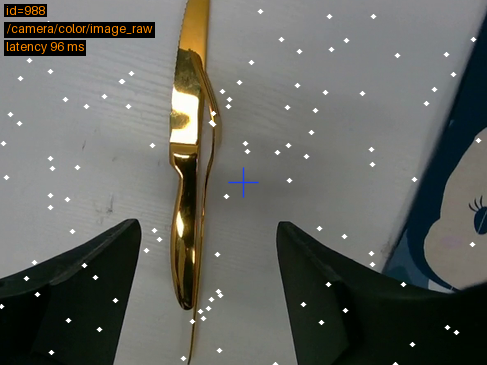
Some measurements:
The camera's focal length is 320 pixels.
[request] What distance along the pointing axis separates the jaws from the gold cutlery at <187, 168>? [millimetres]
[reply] Estimated 57 mm.
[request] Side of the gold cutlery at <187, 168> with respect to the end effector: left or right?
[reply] I'd say left.
